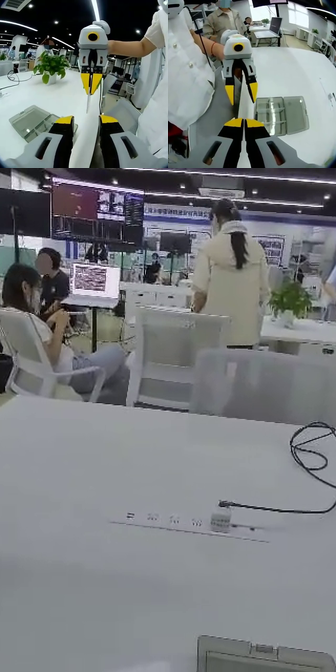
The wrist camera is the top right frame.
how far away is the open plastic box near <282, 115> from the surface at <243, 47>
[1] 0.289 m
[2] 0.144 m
1

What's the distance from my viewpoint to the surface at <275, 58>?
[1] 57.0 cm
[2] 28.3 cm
1

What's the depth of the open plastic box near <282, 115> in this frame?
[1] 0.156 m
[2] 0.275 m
2

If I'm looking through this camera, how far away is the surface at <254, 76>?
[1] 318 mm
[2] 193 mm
2

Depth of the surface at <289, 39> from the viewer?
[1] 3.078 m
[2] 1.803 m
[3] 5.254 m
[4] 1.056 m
1

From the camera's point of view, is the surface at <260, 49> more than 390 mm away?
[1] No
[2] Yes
2

